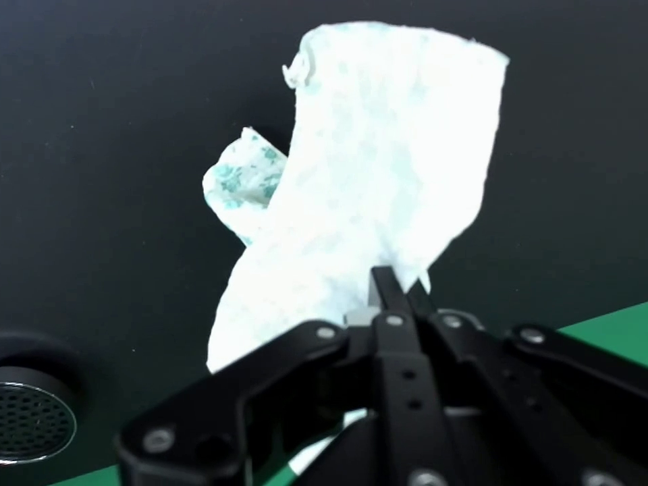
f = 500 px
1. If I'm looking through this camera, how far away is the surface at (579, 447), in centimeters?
8 centimeters
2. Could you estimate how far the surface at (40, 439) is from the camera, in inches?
15 inches
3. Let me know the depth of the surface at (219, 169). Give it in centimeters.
31 centimeters
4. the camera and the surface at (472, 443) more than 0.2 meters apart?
No
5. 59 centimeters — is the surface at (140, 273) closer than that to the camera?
Yes
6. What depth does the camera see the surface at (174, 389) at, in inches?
16 inches
